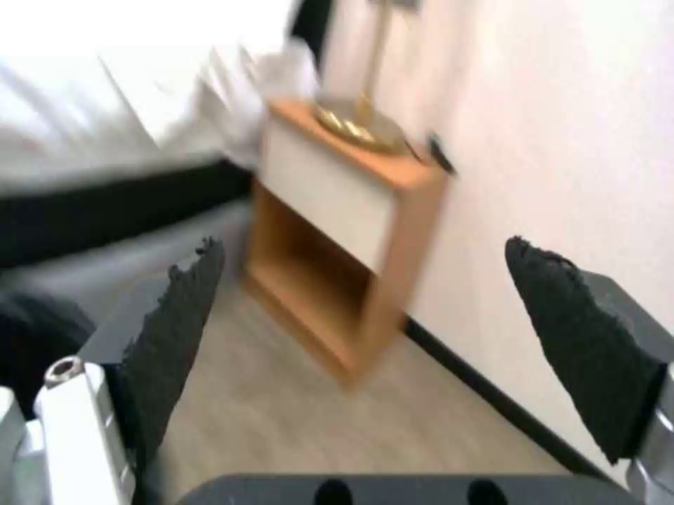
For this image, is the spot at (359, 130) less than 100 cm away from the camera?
yes

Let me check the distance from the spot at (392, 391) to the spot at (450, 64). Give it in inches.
26.4 in

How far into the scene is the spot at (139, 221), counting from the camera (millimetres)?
709 mm

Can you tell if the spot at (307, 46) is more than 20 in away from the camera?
yes

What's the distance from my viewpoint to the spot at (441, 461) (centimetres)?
80.7 cm

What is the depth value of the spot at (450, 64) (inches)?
35.3 in

